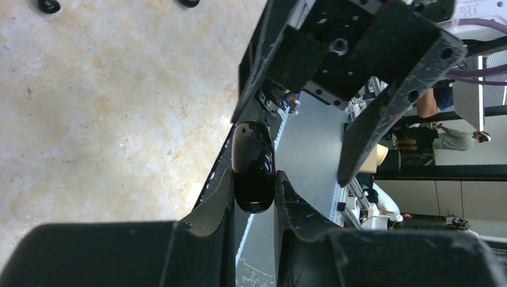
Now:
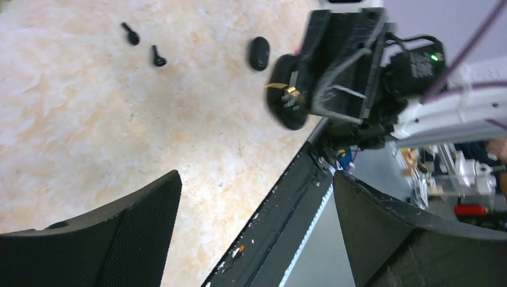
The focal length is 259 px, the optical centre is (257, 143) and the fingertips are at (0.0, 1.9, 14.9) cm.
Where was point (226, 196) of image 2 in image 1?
[177, 163]
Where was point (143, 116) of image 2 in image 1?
[47, 89]
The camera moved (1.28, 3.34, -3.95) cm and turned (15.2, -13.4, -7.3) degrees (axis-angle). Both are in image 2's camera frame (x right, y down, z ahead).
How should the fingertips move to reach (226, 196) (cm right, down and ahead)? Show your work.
In image 1: (177, 163)
Lens distortion: small
With the camera's turn undone = (177, 163) rotated by (-15.2, 13.4, 7.3) degrees = (231, 226)
Shift in y = 226 - 196 = 30 px
Pixels from centre = 226 - 143 = 83 px
Depth = (focal length * move down - pixels from centre * move ahead) / shift = (259 * 3.34 - 83 * (-3.95)) / 30 = (865.06 - (-327.85)) / 30 = 1192.91 / 30 = 39.8 cm
Right of the camera = (x - centre x) * depth / focal length = (226 - 257) * 39.8 / 259 = -4.8 cm
Down from the camera = (y - centre y) * depth / focal length = (196 - 143) * 39.8 / 259 = 8.1 cm
Offset = (right, down, depth) - fingertips = (-4.8, 8.1, 39.8) - (0.0, 1.9, 14.9) = (-4.8, 6.2, 24.9) cm
Between the fingers? no
